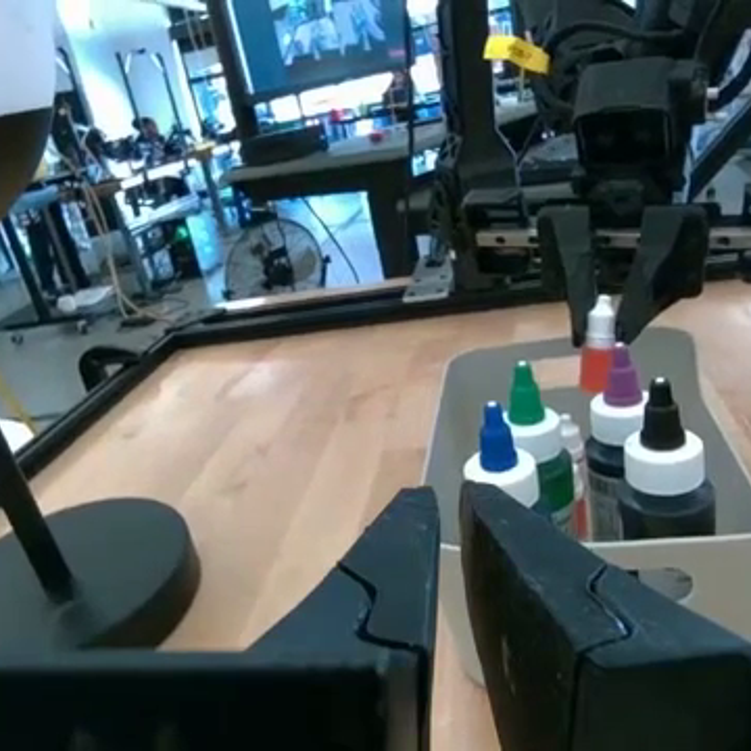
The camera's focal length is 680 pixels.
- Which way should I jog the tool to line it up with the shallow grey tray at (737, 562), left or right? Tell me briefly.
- Right for the shallow grey tray.
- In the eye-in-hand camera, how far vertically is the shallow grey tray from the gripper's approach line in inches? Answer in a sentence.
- Go 3.1 inches down.
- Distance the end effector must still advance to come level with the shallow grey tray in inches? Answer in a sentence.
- That'd be 3.8 inches.
